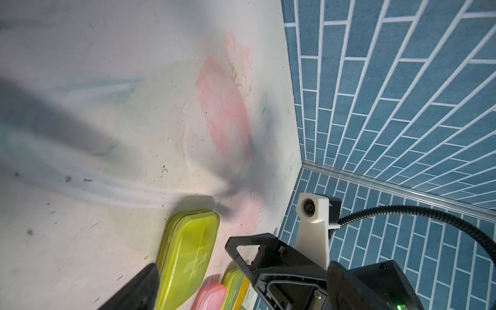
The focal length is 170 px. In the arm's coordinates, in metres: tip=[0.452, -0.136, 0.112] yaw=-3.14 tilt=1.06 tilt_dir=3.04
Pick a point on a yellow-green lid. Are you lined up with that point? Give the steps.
Yellow-green lid: at (190, 235)
Going straight down, the gripper lands at: (134, 201)
Error right in the image ~ 0.030 m
Error up in the image ~ -0.061 m
Image right, in the arm's axes = (cos(yaw), sin(yaw)) = (cos(-3.14), sin(-3.14)) = (-1.000, -0.002)
Image up, in the arm's axes = (-sin(yaw), cos(yaw)) = (0.002, -1.000)
Move = error right * image right + error up * image up = 0.030 * (-1.000, -0.002) + (-0.061) * (0.002, -1.000) = (-0.030, 0.061) m
Target = tip + move = (0.452, -0.136) + (-0.030, 0.061) = (0.422, -0.075) m
Distance to move = sqrt((-0.030)**2 + 0.061**2) = 0.068 m
Lined up (within 0.02 m)? 0.068 >= 0.02, so no
